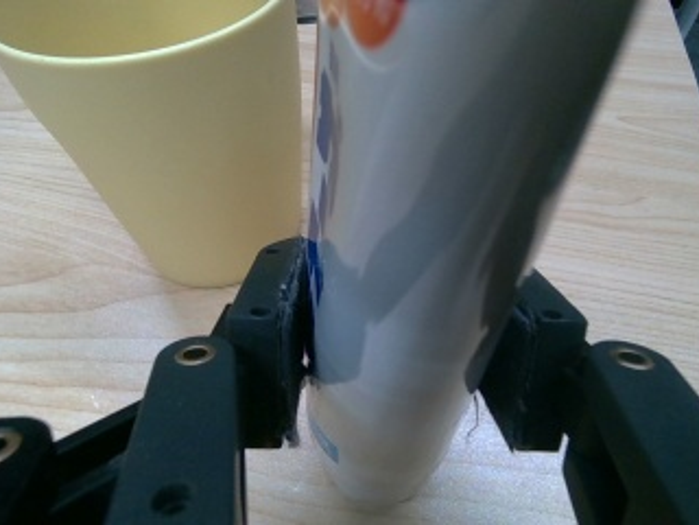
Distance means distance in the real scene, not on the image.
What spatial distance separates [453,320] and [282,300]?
0.030 meters

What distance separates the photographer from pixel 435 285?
0.060 metres

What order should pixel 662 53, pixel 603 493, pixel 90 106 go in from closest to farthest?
pixel 603 493 → pixel 90 106 → pixel 662 53

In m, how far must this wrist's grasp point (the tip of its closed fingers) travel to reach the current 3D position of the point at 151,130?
0.072

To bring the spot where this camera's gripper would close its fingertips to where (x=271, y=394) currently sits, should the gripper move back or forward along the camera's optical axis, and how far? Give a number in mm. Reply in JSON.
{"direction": "back", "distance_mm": 35}

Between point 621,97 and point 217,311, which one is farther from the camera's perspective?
point 621,97

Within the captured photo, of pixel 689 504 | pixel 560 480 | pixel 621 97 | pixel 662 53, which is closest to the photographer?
pixel 689 504

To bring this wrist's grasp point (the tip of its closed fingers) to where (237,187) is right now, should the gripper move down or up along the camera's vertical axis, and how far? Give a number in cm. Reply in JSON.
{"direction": "up", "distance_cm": 3.0}

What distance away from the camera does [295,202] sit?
18.5 cm

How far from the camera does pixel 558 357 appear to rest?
76 mm

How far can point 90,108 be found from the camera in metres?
0.116

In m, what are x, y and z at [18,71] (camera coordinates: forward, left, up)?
(0.114, 0.080, 0.046)

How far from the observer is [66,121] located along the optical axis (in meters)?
0.122

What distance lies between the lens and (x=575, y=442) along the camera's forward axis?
0.242 feet

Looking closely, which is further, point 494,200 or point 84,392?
point 84,392

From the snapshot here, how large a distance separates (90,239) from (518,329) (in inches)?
7.63

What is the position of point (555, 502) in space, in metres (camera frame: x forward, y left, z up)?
(0.141, -0.061, -0.071)

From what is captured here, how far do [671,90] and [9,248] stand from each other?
0.348 metres

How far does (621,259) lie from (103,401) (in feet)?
0.671

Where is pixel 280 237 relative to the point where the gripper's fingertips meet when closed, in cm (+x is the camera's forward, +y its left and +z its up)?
(7.4, 3.5, 1.6)

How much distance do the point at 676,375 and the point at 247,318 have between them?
0.203ft

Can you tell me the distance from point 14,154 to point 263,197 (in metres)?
0.174

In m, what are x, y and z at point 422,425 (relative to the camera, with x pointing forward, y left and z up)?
(0.083, -0.013, -0.029)

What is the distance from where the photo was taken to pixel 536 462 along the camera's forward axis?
14.7cm

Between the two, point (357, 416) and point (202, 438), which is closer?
point (202, 438)

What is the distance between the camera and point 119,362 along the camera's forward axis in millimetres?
172

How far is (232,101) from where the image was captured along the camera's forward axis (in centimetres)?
12.6
